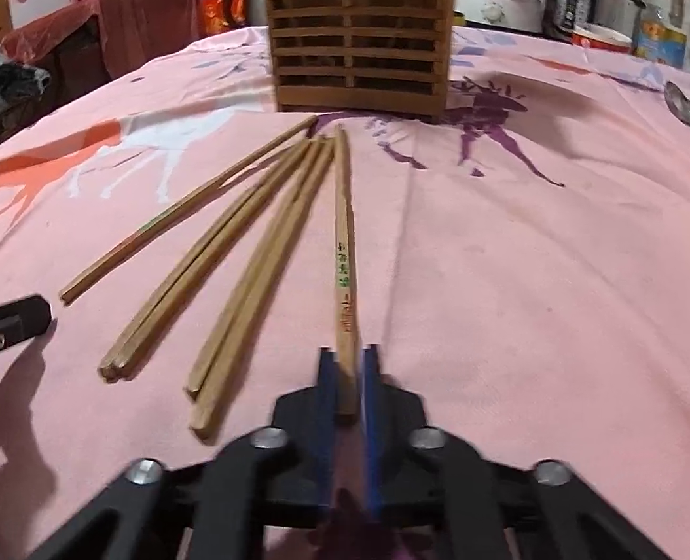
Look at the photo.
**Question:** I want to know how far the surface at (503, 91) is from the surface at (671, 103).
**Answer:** I get 24.8 cm.

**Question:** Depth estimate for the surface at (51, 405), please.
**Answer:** I'd estimate 11.5 cm.

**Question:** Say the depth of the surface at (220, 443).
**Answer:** Its depth is about 10.9 cm.

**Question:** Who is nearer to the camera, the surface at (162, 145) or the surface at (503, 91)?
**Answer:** Going with the surface at (162, 145).

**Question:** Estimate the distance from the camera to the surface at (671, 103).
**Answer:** Roughly 33.4 cm from the viewpoint.

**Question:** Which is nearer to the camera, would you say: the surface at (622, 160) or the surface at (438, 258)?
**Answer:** Going with the surface at (438, 258).

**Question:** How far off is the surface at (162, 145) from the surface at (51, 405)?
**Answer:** roughly 22.8 cm

